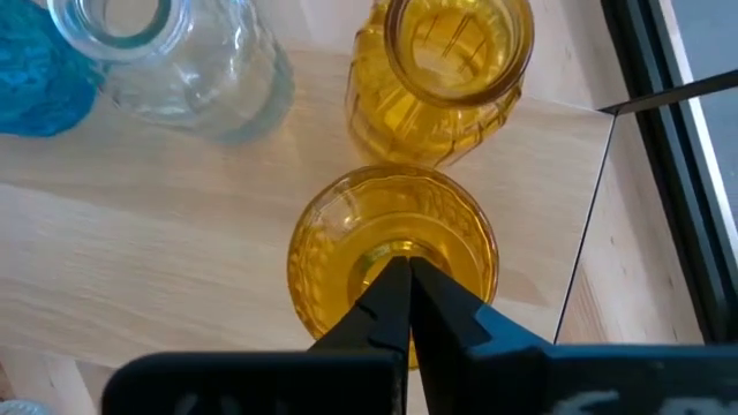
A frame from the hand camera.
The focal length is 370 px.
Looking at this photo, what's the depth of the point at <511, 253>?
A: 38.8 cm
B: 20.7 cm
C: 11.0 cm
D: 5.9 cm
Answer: B
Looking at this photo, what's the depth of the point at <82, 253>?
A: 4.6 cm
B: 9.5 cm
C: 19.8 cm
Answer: C
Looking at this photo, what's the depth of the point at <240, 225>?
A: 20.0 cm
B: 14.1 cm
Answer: A
